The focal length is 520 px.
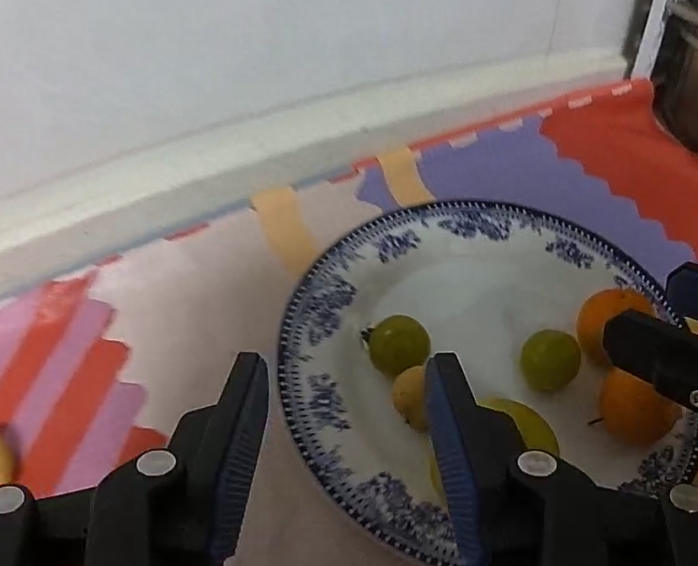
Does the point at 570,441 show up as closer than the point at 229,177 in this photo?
Yes

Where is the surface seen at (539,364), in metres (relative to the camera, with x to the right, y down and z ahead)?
(0.085, 0.038, 0.219)

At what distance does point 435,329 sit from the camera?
252 millimetres

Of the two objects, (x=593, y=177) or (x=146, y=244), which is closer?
(x=146, y=244)

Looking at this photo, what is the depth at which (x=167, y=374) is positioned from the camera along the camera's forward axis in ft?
0.756

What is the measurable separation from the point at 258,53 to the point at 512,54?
0.690 ft

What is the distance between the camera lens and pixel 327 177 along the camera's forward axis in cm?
30.9

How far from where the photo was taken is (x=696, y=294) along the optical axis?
0.148 meters

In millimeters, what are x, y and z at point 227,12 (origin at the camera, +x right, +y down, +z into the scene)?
(-60, -132, 224)

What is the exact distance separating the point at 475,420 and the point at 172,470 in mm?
52

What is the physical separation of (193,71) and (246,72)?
0.030 meters

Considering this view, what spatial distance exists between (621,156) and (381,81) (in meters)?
0.216

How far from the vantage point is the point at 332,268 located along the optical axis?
0.264 m

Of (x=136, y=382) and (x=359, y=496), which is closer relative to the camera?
(x=359, y=496)

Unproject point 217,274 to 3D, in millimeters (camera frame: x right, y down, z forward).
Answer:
(-69, -4, 268)

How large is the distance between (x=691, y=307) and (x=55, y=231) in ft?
0.935

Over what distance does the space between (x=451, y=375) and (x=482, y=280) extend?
180 millimetres

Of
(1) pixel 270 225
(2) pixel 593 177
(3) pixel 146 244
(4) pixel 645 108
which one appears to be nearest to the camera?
(3) pixel 146 244

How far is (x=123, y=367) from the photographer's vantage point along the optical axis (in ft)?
0.758

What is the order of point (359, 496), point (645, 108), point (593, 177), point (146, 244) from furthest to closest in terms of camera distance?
1. point (645, 108)
2. point (593, 177)
3. point (146, 244)
4. point (359, 496)

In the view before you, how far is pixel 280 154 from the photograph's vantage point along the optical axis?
28.5 cm

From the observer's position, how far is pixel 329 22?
0.259 meters

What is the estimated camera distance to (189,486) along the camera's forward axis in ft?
0.248
